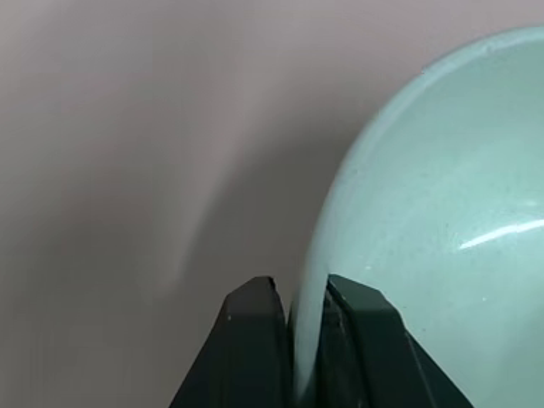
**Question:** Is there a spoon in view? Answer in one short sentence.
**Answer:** No, there is no spoon in view.

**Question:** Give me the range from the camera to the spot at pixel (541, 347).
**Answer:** 13.3 centimetres

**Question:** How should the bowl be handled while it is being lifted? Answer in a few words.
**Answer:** Grip the rim firmly, keep it level.

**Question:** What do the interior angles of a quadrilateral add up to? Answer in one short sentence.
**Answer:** They add up to 360 degrees.

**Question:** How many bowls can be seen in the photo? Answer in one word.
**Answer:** One

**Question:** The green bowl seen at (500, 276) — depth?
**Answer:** 13.4 centimetres

